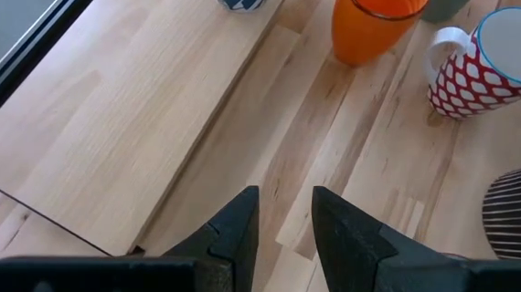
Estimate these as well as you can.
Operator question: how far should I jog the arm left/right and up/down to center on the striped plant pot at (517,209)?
right: 9.3 inches, down: 3.8 inches
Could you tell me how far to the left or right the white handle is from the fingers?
right: 6.7 inches
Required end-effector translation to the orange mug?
right: 4.2 inches, up: 3.5 inches, forward: 9.2 inches
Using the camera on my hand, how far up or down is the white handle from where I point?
up: 2.4 inches
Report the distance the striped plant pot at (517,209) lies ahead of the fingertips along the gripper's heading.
5.9 inches
